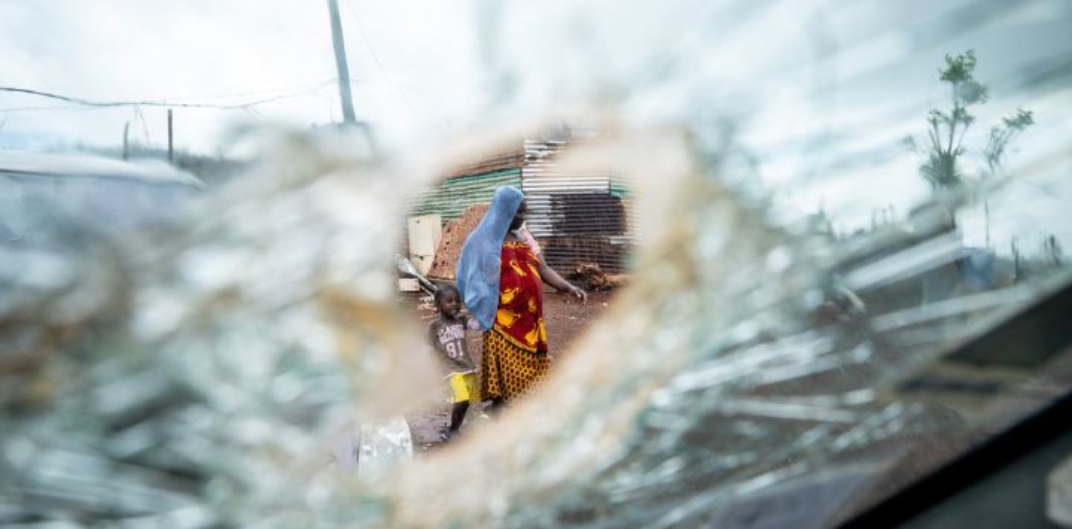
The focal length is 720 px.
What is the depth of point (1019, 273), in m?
2.43
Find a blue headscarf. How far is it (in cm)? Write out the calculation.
Location: (487, 257)
Opposite edges: (472, 313), (503, 187)
Size in the image = sqrt((503 - 472)^2 + (313 - 187)^2) = 130 px
True size: about 88.9 cm
Distance from the camera = focal length * true size / size in the image = 720 * 88.9 / 130 = 492.4 cm
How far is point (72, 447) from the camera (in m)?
2.20
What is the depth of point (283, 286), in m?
2.30
